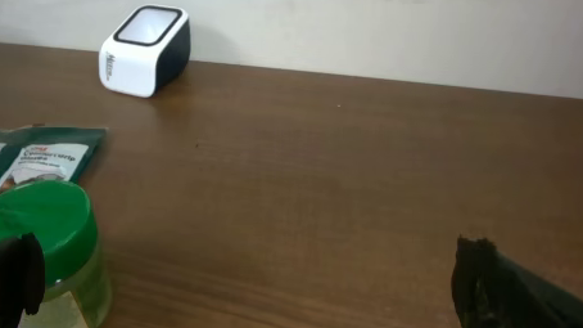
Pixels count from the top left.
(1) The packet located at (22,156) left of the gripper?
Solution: Yes
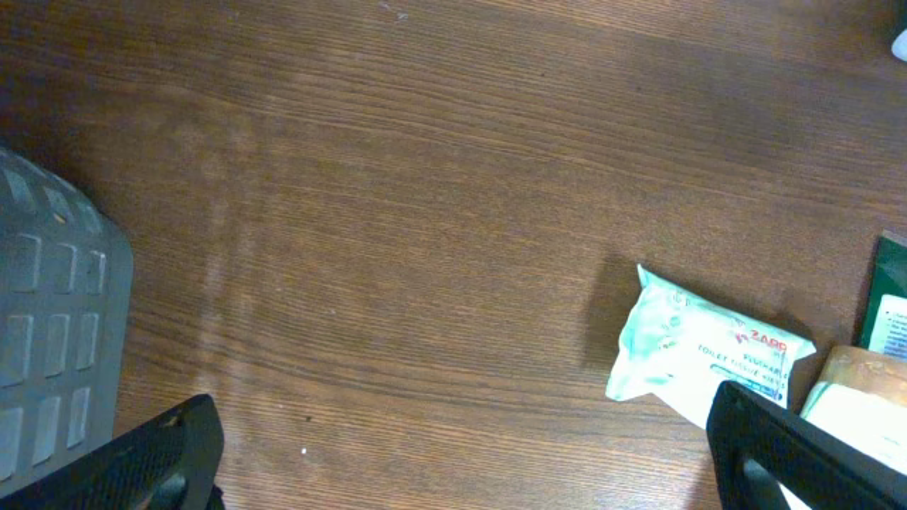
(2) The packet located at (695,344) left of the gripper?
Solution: No
